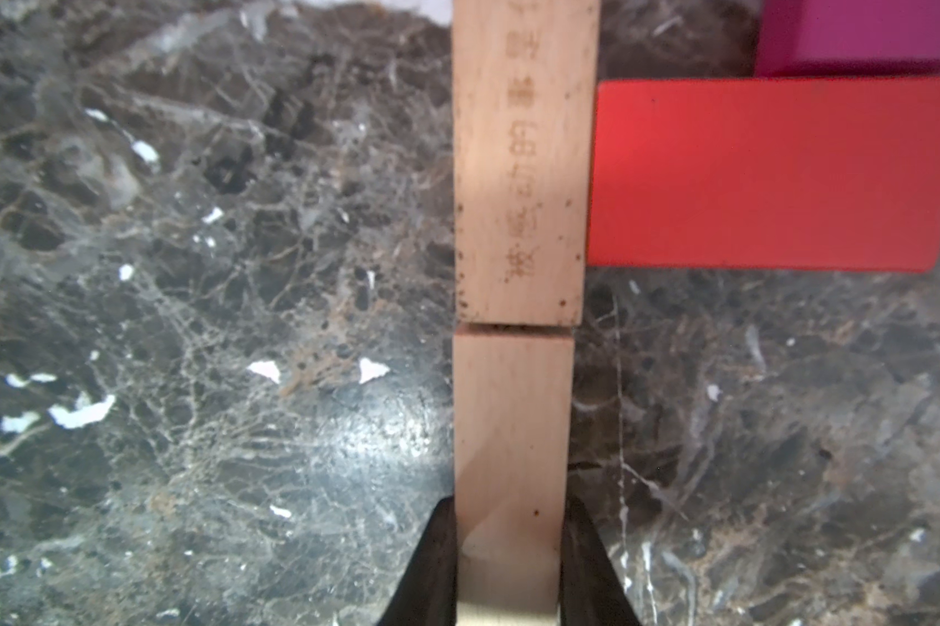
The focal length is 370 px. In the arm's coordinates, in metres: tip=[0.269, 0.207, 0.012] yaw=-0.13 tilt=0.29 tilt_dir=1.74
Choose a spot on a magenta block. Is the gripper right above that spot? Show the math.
Magenta block: at (854, 18)
Spot straight below the gripper: (505, 515)
Error right in the picture ≈ 0.055 m
Error up in the picture ≈ 0.098 m
Picture right, in the arm's axes = (cos(yaw), sin(yaw)) = (cos(-0.13), sin(-0.13)) = (0.992, -0.130)
Picture up, in the arm's axes = (-sin(yaw), cos(yaw)) = (0.130, 0.992)
Move = error right × picture right + error up × picture up = 0.055 × (0.992, -0.130) + 0.098 × (0.130, 0.992) = (0.067, 0.090) m
Goal = tip + move = (0.269, 0.207) + (0.067, 0.090) = (0.336, 0.297) m
Length of the move = √(0.067² + 0.090²) = 0.112 m
Lined up (within 0.02 m)? 0.112 ≥ 0.02, so no
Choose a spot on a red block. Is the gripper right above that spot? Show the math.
Red block: at (747, 172)
Spot straight below the gripper: (505, 515)
Error right in the picture ≈ 0.041 m
Error up in the picture ≈ 0.077 m
Picture right, in the arm's axes = (cos(yaw), sin(yaw)) = (cos(-0.13), sin(-0.13)) = (0.992, -0.130)
Picture up, in the arm's axes = (-sin(yaw), cos(yaw)) = (0.130, 0.992)
Move = error right × picture right + error up × picture up = 0.041 × (0.992, -0.130) + 0.077 × (0.130, 0.992) = (0.051, 0.071) m
Goal = tip + move = (0.269, 0.207) + (0.051, 0.071) = (0.320, 0.278) m
Length of the move = √(0.051² + 0.071²) = 0.087 m
Lined up (within 0.02 m)? 0.087 ≥ 0.02, so no
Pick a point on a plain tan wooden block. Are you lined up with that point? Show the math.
Plain tan wooden block: at (526, 6)
Spot straight below the gripper: (505, 515)
Error right in the picture ≈ 0.003 m
Error up in the picture ≈ 0.101 m
Picture right, in the arm's axes = (cos(yaw), sin(yaw)) = (cos(-0.13), sin(-0.13)) = (0.992, -0.130)
Picture up, in the arm's axes = (-sin(yaw), cos(yaw)) = (0.130, 0.992)
Move = error right × picture right + error up × picture up = 0.003 × (0.992, -0.130) + 0.101 × (0.130, 0.992) = (0.016, 0.100) m
Goal = tip + move = (0.269, 0.207) + (0.016, 0.100) = (0.285, 0.307) m
Length of the move = √(0.016² + 0.100²) = 0.101 m
Lined up (within 0.02 m)? 0.101 ≥ 0.02, so no
